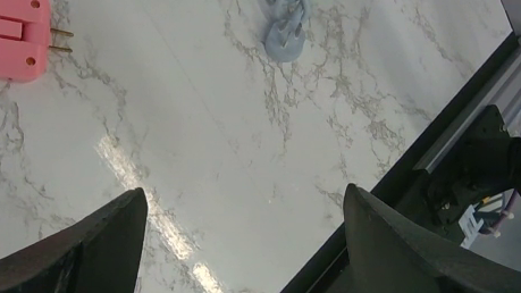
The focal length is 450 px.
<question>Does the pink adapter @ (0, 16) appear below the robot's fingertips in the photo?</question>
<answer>no</answer>
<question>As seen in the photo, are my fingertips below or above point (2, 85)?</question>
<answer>below</answer>
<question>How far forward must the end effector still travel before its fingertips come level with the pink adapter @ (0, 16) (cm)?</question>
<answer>17cm</answer>
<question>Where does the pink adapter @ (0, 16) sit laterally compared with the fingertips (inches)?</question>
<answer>6in left</answer>
